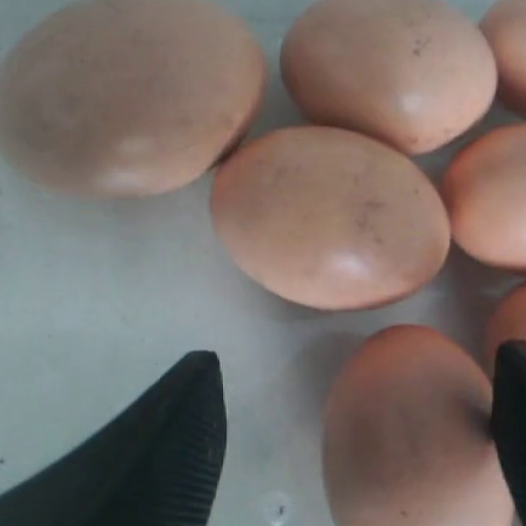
To line up with the placed egg seen at column 121, row 97, the gripper must shift left.
For the fingers to point right at the placed egg seen at column 121, row 97, the wrist-cam view says move up.
